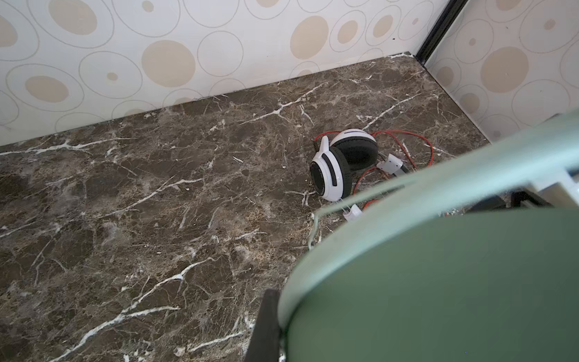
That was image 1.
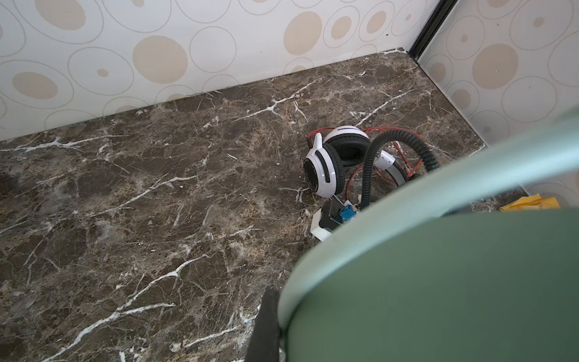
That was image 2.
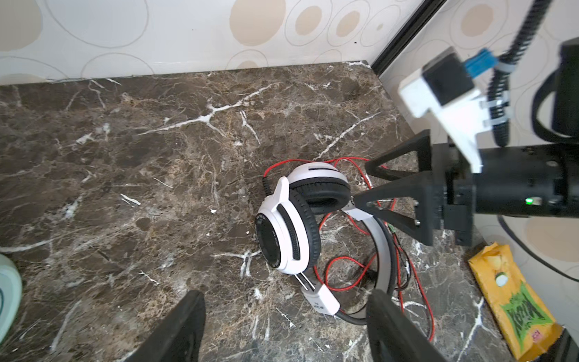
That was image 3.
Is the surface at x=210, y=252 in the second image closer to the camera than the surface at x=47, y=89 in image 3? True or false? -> False
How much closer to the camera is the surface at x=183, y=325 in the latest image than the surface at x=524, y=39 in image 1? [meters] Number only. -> 0.472
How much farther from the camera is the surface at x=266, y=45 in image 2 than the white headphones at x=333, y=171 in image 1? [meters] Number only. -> 0.131
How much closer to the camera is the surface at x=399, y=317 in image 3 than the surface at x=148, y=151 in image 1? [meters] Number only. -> 0.427
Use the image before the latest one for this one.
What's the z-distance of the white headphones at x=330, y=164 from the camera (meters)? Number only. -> 0.426
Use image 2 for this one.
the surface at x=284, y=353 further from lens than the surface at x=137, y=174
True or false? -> False
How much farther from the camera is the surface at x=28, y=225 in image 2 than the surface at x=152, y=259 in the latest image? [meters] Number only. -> 0.127
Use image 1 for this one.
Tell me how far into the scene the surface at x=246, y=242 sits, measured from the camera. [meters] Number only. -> 0.446
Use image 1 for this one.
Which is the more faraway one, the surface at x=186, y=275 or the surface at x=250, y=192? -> surface at x=250, y=192
